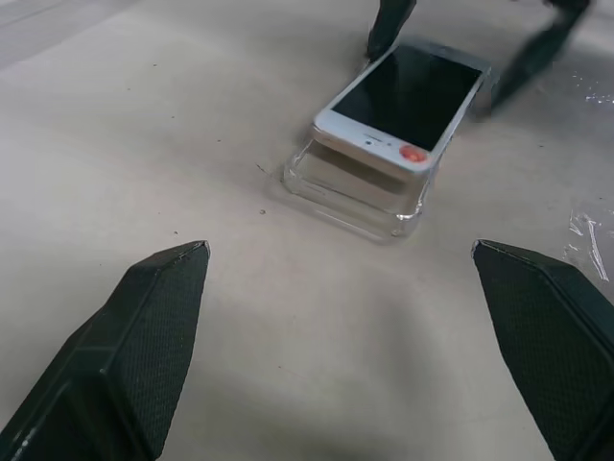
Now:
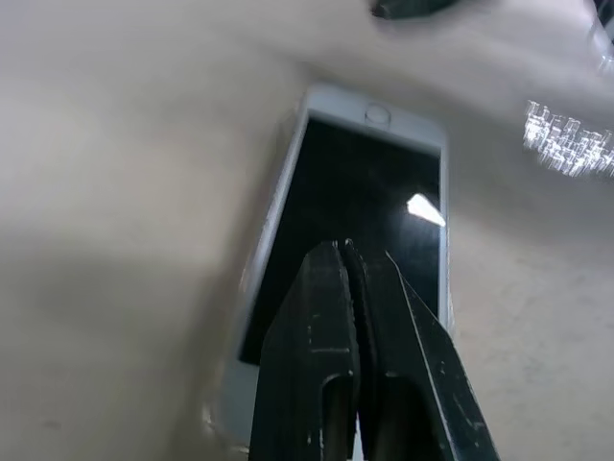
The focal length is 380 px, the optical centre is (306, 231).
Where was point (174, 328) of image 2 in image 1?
[265, 123]
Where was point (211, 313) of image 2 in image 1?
[285, 121]
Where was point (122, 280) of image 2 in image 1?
[242, 104]
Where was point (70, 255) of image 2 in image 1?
[219, 92]
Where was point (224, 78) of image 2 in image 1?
[308, 29]
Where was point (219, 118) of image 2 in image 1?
[302, 47]
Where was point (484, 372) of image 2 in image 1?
[438, 167]
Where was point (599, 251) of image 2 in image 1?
[550, 132]
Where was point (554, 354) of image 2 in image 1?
[491, 170]
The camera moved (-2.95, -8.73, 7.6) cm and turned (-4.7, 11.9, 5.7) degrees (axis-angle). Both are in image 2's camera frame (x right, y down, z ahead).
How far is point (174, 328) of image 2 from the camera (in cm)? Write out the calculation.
Match in image 1: (265, 123)
Lens distortion: small
Corrected for the turn = (265, 123) rotated by (4.7, -11.9, -5.7) degrees = (167, 91)
Shift in y = 91 − 328 = -237 px
Pixels from centre = 91 − 231 = -140 px
Depth = (focal length × move down − pixels from centre × move ahead) / shift = (380 × (-8.73) − (-140) × 7.6) / (-237) = (-3317.4 − (-1064)) / (-237) = -2253.4 / (-237) = 9.5 cm
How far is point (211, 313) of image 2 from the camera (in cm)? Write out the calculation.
Match in image 1: (285, 121)
Lens distortion: small
Corrected for the turn = (285, 121) rotated by (4.7, -11.9, -5.7) degrees = (189, 88)
Shift in y = 88 − 313 = -225 px
Pixels from centre = 88 − 231 = -143 px
Depth = (focal length × move down − pixels from centre × move ahead) / shift = (380 × (-8.73) − (-143) × 7.6) / (-225) = (-3317.4 − (-1086.8)) / (-225) = -2230.6 / (-225) = 9.9 cm
